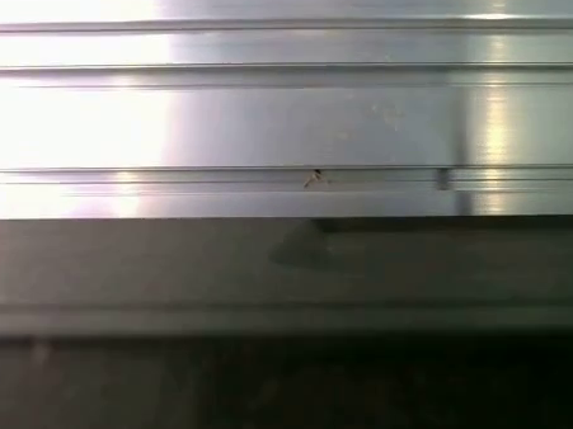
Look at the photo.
is the camera less than 300 millimeters away from pixel (121, 14) Yes.
From the camera's viewpoint, is pixel (1, 137) closer in than pixel (344, 27)? No.
Quick one: depth of pixel (222, 123)? In mm, please. No need to be exact. Somewhere near 215 millimeters.
In this picture, how far from the camera is pixel (38, 99)? In mm, please. No need to be exact. It's 217 millimeters away.
What's the distance to pixel (9, 6) from the camera position? In mm, please. No need to be exact. Roughly 197 millimeters.
